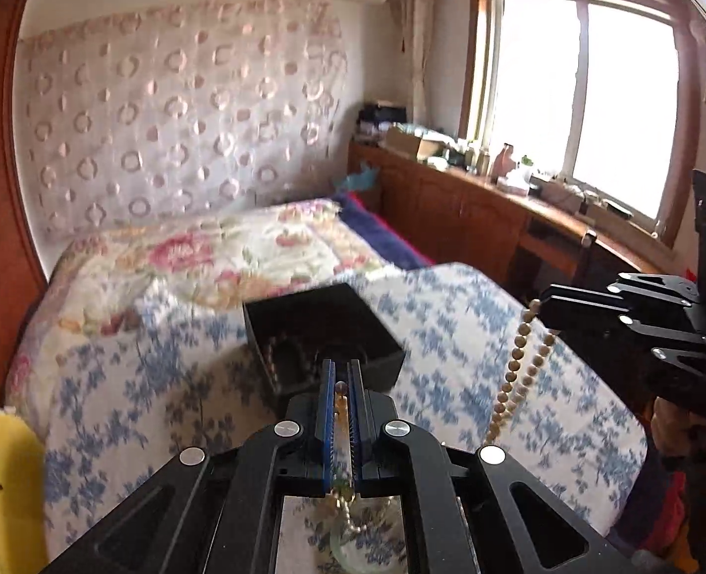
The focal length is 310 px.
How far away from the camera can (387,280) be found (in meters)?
0.476

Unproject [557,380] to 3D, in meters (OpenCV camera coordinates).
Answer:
(0.276, 0.122, 0.327)

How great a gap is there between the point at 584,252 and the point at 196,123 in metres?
2.104

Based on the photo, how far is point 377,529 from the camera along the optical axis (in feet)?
0.606

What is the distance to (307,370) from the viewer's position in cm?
31.2

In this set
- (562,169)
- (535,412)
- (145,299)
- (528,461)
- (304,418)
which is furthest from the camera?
(562,169)

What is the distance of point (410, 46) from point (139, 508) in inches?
96.67

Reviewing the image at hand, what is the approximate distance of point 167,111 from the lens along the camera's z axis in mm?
1409

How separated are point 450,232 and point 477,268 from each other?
25.9cm

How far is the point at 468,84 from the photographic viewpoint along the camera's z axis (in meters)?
1.600

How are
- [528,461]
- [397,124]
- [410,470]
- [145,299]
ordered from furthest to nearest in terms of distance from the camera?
[397,124] → [145,299] → [528,461] → [410,470]

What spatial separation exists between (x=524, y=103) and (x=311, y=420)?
6.933 feet

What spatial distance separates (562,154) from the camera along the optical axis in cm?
133.7

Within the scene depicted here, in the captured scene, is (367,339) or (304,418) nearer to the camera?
(304,418)

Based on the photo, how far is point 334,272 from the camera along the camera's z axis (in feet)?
3.311

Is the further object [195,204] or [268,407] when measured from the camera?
[195,204]

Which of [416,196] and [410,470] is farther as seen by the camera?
[416,196]

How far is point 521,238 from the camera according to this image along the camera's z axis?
125.1 cm

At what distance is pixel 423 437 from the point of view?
75mm

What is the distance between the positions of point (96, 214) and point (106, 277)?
3.671 ft

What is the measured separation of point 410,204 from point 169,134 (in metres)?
1.621

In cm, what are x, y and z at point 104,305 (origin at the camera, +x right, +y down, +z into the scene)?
(-77.1, 5.3, 71.3)

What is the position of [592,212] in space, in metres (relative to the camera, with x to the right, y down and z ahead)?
(1.220, -0.384, 1.161)
